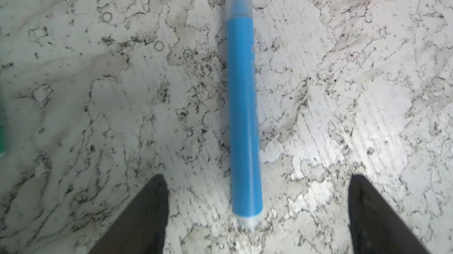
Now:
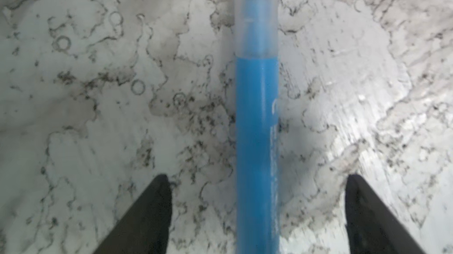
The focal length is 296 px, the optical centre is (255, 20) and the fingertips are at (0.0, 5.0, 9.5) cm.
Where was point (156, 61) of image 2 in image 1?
[172, 28]
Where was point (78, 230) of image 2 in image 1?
[110, 154]
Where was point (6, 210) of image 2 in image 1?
[53, 141]
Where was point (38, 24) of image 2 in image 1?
[90, 4]
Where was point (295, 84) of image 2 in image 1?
[264, 41]
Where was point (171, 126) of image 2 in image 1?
[182, 72]
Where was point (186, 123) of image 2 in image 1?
[192, 70]
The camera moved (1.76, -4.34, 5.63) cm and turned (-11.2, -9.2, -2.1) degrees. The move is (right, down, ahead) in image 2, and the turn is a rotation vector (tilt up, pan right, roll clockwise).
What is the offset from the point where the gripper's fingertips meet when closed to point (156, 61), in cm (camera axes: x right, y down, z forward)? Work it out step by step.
Match in image 1: (172, 28)
Lens distortion: small
Corrected for the turn = (172, 28) rotated by (11.2, 9.2, 2.1) degrees = (222, -32)
Shift in y = -32 − 61 = -93 px
Pixels from centre = -32 − 20 = -52 px
Depth = (focal length × move down − pixels from centre × move ahead) / shift = (296 × (-4.34) − (-52) × 5.63) / (-93) = (-1284.64 − (-292.76)) / (-93) = -991.88 / (-93) = 10.7 cm
Right of the camera = (x − centre x) × depth / focal length = (156 − 255) × 10.7 / 296 = -3.6 cm
Down from the camera = (y − centre y) × depth / focal length = (61 − 20) × 10.7 / 296 = 1.5 cm
Offset = (right, down, depth) − fingertips = (-3.6, 1.5, 10.7) − (0.0, 5.0, 9.5) = (-3.6, -3.5, 1.2) cm
Would the fingertips close on that exact spot? no
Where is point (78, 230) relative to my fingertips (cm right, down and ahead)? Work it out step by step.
Match in image 1: (110, 154)
Lens distortion: small
Corrected for the turn = (110, 154) rotated by (11.2, 9.2, 2.1) degrees = (169, 80)
Shift in y = 80 − 230 = -150 px
Pixels from centre = 80 − 20 = 60 px
Depth = (focal length × move down − pixels from centre × move ahead) / shift = (296 × (-4.34) − 60 × 5.63) / (-150) = (-1284.64 − 337.8) / (-150) = -1622.44 / (-150) = 10.8 cm
Right of the camera ≈ -6.5 cm
Down from the camera ≈ 7.2 cm
Offset = (right, down, depth) − fingertips = (-6.5, 7.2, 10.8) − (0.0, 5.0, 9.5) = (-6.5, 2.2, 1.3) cm
Would the fingertips close on that exact spot? no
